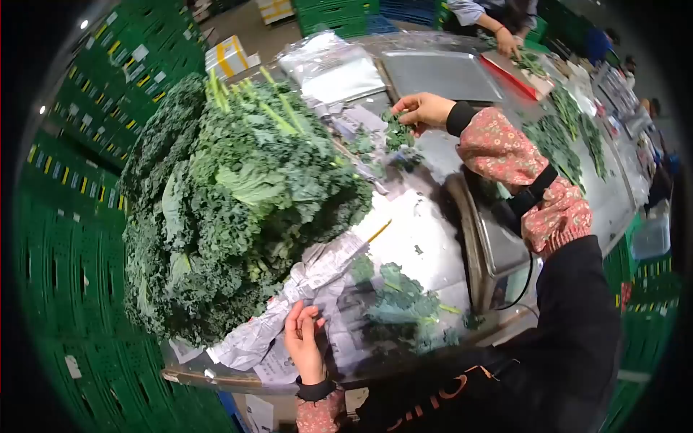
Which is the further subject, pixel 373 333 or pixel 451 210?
pixel 451 210

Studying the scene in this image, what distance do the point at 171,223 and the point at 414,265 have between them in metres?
0.48

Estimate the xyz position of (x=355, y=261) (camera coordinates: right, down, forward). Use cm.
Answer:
(1.4, 8.4, 47.2)

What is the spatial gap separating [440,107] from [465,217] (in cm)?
25.7

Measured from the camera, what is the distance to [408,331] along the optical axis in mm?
437

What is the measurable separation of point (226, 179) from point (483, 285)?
0.51m

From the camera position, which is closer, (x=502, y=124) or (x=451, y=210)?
(x=502, y=124)

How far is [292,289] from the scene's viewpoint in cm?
42.3

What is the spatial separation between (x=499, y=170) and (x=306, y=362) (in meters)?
0.41

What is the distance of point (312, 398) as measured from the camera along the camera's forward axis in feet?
0.93

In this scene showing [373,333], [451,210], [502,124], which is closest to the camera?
[502,124]

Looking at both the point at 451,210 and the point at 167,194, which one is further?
the point at 451,210

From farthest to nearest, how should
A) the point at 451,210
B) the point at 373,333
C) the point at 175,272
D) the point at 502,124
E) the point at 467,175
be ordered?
the point at 451,210, the point at 373,333, the point at 467,175, the point at 175,272, the point at 502,124

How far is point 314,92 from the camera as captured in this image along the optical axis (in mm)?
585

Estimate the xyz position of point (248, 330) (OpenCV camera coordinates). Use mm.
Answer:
(-220, 237, 410)

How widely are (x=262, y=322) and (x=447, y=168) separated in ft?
1.93

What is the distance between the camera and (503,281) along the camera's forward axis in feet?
1.31

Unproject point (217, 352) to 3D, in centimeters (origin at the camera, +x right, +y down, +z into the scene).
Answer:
(-31.7, 31.5, 39.9)

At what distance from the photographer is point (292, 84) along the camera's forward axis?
23.76 inches

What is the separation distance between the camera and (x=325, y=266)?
0.45 metres

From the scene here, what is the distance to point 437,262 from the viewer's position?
487 mm

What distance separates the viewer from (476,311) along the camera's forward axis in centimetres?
42.8

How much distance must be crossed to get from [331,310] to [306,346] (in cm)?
14.5
